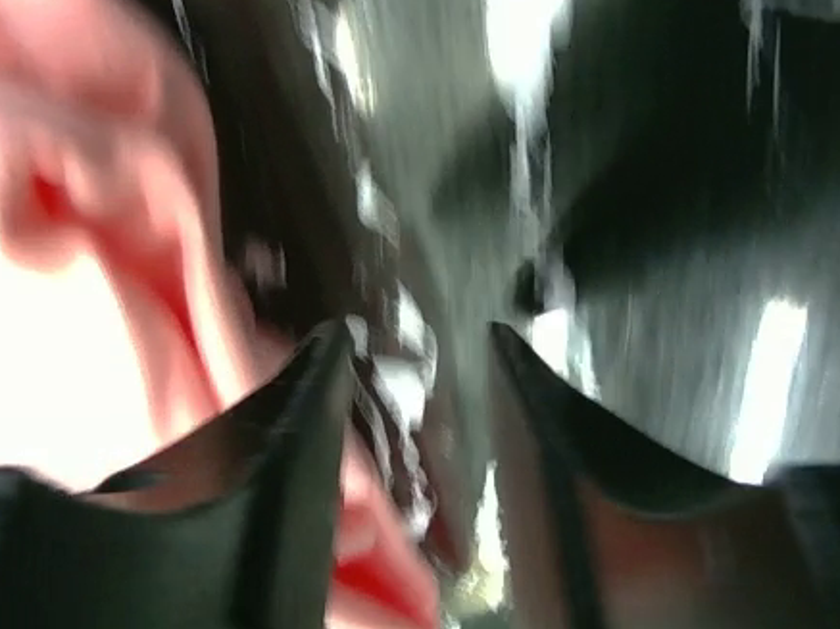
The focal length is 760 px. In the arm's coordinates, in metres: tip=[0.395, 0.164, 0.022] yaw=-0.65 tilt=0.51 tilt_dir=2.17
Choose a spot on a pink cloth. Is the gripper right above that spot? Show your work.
Pink cloth: pixel (14, 195)
Spot straight below the gripper: (445, 297)
Error right in the image ≈ -0.068 m
Error up in the image ≈ 0.030 m
Image right, in the arm's axes = (cos(yaw), sin(yaw)) = (cos(-0.65), sin(-0.65)) = (0.796, -0.605)
Image up, in the arm's axes = (-sin(yaw), cos(yaw)) = (0.605, 0.796)
Move = error right × image right + error up × image up = -0.068 × (0.796, -0.605) + 0.030 × (0.605, 0.796) = (-0.036, 0.065) m
New position = tip + move = (0.395, 0.164) + (-0.036, 0.065) = (0.359, 0.229) m
Length of the move = √((-0.036)² + 0.065²) = 0.074 m
Lined up (within 0.02 m)? 0.074 ≥ 0.02, so no
